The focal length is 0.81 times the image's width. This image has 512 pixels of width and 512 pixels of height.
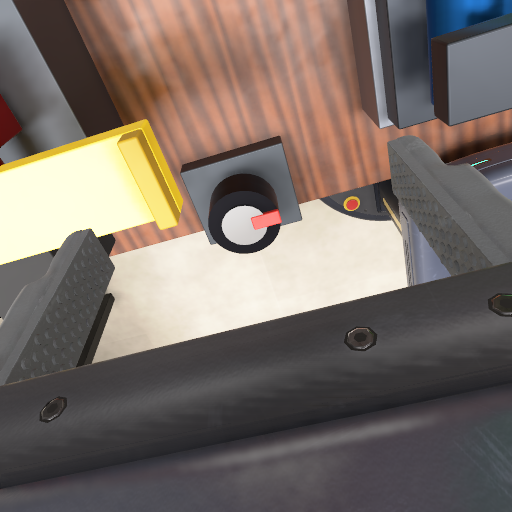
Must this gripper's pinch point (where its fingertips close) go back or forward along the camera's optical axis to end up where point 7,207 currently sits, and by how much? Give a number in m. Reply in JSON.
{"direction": "forward", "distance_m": 0.157}

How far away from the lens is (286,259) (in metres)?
1.633

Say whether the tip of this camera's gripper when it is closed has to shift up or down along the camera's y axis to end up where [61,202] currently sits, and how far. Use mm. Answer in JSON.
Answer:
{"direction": "up", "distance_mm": 23}

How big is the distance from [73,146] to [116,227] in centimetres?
6.6

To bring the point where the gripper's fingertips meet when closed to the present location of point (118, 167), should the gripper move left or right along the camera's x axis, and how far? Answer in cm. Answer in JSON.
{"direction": "left", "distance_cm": 9.2}

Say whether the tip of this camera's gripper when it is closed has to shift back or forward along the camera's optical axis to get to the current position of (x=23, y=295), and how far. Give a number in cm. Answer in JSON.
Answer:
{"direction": "back", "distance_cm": 2.7}

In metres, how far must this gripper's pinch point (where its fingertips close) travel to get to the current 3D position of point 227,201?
0.347

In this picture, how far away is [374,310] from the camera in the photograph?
65 mm

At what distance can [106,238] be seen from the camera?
487 millimetres

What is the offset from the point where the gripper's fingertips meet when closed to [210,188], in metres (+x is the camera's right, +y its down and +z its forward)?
(-0.055, -0.074, 0.408)

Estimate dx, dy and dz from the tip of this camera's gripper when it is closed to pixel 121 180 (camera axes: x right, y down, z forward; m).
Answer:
(-0.092, -0.038, 0.148)

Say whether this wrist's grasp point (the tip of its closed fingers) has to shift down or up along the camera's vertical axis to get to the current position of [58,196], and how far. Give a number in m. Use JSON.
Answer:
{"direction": "up", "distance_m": 0.027}

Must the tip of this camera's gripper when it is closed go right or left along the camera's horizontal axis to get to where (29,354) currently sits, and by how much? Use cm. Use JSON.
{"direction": "left", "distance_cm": 5.3}

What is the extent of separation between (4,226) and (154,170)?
13.4 centimetres

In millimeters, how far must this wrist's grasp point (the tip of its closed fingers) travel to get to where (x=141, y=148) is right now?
146

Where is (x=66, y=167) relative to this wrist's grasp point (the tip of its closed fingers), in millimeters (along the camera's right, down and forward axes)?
(-129, -45, 141)

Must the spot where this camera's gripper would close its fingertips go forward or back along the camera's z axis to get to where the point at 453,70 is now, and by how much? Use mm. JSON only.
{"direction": "forward", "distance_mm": 139}

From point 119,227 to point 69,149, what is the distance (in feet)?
0.219

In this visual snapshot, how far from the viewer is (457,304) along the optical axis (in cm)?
6.1

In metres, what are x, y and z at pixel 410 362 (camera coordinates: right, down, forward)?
(0.021, 0.014, 0.056)
